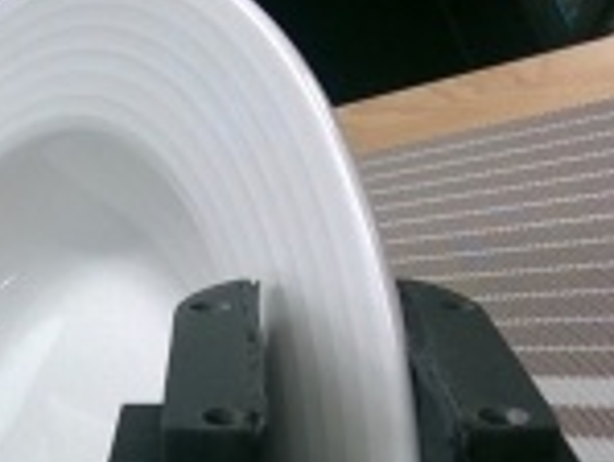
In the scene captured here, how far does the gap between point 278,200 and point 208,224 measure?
0.087ft

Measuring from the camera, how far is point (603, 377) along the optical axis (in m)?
0.281

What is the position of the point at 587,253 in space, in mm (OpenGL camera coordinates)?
(100, -9, -330)

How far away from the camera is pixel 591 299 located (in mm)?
310

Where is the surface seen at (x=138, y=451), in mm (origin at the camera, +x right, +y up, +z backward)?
(-15, -20, -79)

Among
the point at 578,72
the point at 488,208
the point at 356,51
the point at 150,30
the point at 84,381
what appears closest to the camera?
the point at 150,30

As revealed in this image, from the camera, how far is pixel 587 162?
0.371 m

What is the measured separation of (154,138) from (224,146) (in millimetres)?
31

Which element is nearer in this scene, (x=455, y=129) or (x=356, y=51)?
(x=455, y=129)

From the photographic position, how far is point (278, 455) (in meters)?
0.092

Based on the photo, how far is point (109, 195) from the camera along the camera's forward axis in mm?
170

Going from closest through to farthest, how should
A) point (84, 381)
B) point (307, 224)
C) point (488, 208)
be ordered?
point (307, 224), point (84, 381), point (488, 208)

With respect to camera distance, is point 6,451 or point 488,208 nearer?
point 6,451

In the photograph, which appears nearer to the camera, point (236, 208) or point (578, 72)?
point (236, 208)

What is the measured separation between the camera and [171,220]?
156 millimetres

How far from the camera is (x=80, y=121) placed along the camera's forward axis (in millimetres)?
166

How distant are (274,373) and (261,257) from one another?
0.049 feet

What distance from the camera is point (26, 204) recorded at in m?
0.185

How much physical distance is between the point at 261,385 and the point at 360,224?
2.0 cm

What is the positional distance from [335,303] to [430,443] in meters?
0.018

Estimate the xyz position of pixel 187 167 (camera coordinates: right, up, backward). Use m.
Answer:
(-0.018, 0.009, -0.131)

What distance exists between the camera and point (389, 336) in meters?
0.085

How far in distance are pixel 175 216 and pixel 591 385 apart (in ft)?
0.587
